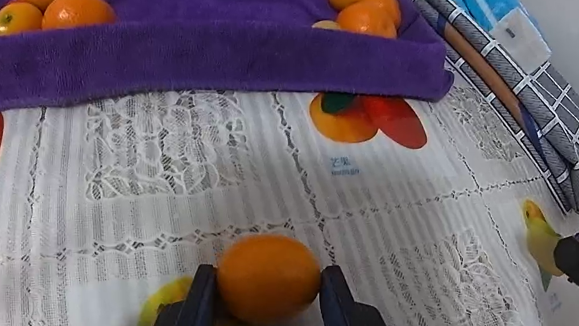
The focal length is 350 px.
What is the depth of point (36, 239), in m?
0.115
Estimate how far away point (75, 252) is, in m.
0.118
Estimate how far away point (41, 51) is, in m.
0.125
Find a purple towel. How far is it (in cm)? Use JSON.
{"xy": [215, 3], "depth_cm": 22.3}
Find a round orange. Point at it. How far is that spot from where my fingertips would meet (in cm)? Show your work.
Where the fingertips would meet: pixel (267, 278), depth ≈ 13.1 cm
Round orange: pixel (269, 275), depth ≈ 10.7 cm
Forward = object depth - fingertip depth = 10.7 - 13.1 = -2.4 cm
Right of the fingertips ≈ 0.0 cm
Down from the fingertips ≈ -0.7 cm
Distance = √(forward² + right² + down²) = √((-2.4)² + 0.0² + (-0.7)²) = 2.5 cm
